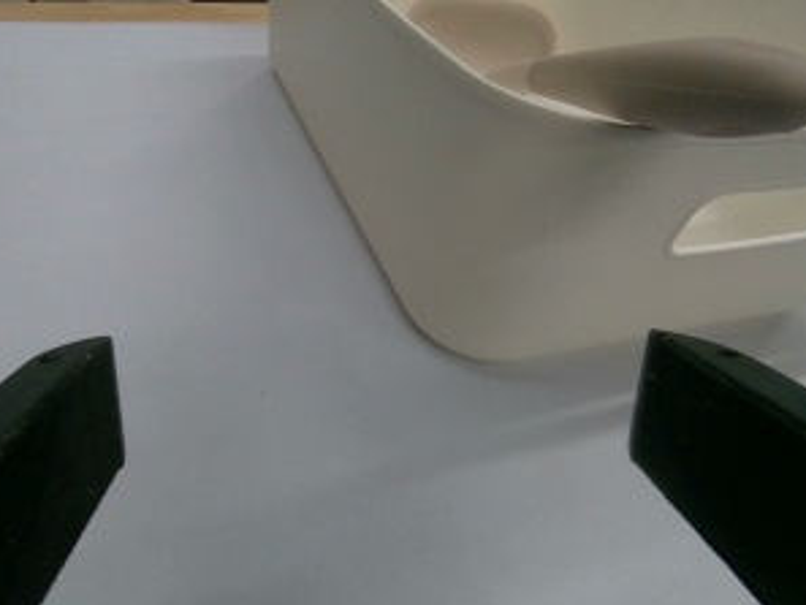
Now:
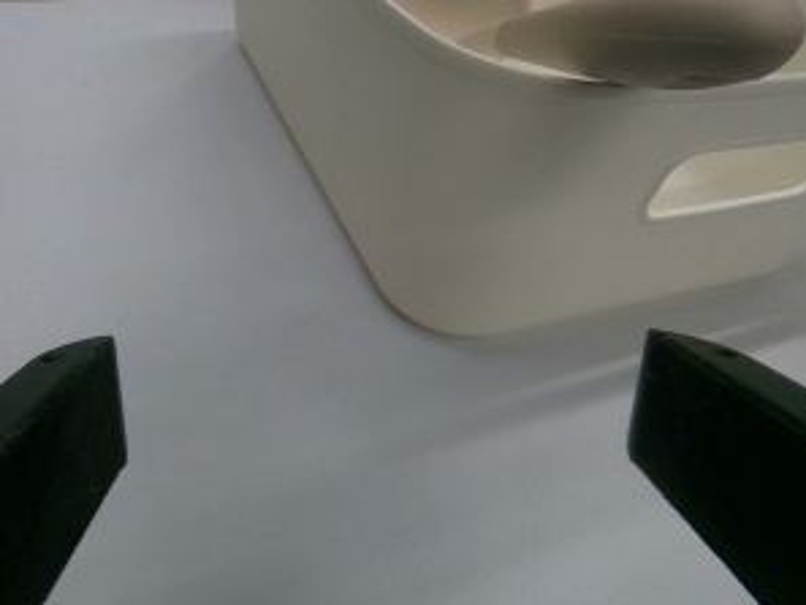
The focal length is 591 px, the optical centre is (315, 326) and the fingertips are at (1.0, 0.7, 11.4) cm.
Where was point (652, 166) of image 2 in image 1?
[678, 205]
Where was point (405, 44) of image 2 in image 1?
[443, 80]
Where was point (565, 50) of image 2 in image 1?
[599, 92]
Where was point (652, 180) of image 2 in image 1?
[678, 218]
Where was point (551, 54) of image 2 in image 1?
[584, 95]
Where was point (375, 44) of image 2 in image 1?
[413, 78]
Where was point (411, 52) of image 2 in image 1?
[448, 87]
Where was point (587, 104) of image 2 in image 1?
[618, 145]
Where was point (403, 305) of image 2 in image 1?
[428, 327]
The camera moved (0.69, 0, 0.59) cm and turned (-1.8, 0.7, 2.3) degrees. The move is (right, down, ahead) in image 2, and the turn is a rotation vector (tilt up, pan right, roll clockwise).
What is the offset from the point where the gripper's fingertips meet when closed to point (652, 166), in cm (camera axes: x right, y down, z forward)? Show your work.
Same point in image 1: (678, 205)
Lens distortion: small
Without the rotation = (678, 205) rotated by (1.8, -0.7, -2.3) degrees = (665, 172)
Parallax in x = 665 − 652 = 13 px
Pixels from centre = 665 − 315 = 350 px
Depth = (focal length × move right − pixels from centre × move ahead) ÷ parallax = (591 × 0.69 − 350 × 0.59) ÷ 13 = (407.79 − 206.5) ÷ 13 = 201.29 ÷ 13 = 15.5 cm
Right of the camera = (x − centre x) × depth ÷ focal length = (652 − 315) × 15.5 ÷ 591 = 8.8 cm
Down from the camera = (y − centre y) × depth ÷ focal length = (166 − 326) × 15.5 ÷ 591 = -4.2 cm
From the fingertips = (right, down, depth) − fingertips = (8.8, -4.2, 15.5) − (1.0, 0.7, 11.4) = (7.8, -4.9, 4.1) cm
Would the fingertips close on that exact spot? no
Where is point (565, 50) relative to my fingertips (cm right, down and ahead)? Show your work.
Same point in image 1: (599, 92)
Lens distortion: small
Without the rotation = (599, 92) rotated by (1.8, -0.7, -2.3) degrees = (584, 60)
Parallax in x = 584 − 565 = 19 px
Pixels from centre = 584 − 315 = 269 px
Depth = (focal length × move right − pixels from centre × move ahead) ÷ parallax = (591 × 0.69 − 269 × 0.59) ÷ 19 = (407.79 − 158.71) ÷ 19 = 249.08 ÷ 19 = 13.1 cm
Right of the camera = (x − centre x) × depth ÷ focal length = (565 − 315) × 13.1 ÷ 591 = 5.5 cm
Down from the camera = (y − centre y) × depth ÷ focal length = (50 − 326) × 13.1 ÷ 591 = -6.1 cm
From the fingertips = (right, down, depth) − fingertips = (5.5, -6.1, 13.1) − (1.0, 0.7, 11.4) = (4.5, -6.8, 1.7) cm
Would the fingertips close on that exact spot? no
